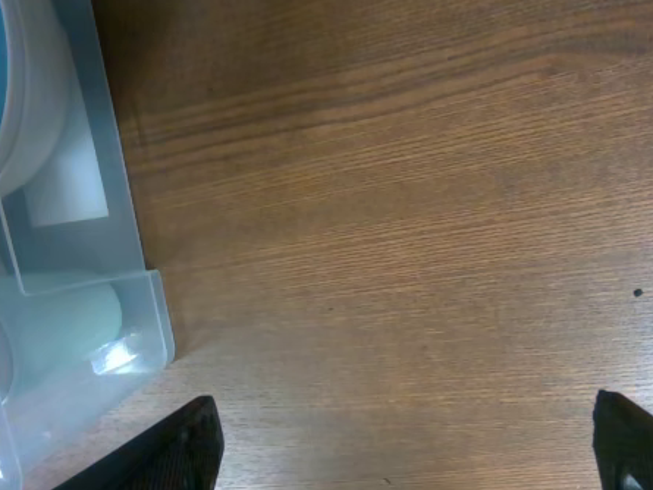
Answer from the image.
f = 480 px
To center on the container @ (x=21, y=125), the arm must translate left.
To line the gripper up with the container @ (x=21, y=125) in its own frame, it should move 21.0 centimeters left and 2.4 centimeters up.
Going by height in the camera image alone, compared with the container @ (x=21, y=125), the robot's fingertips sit lower.
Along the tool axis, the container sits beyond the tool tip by 19.4 centimeters.
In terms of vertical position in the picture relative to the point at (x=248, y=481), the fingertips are further up.
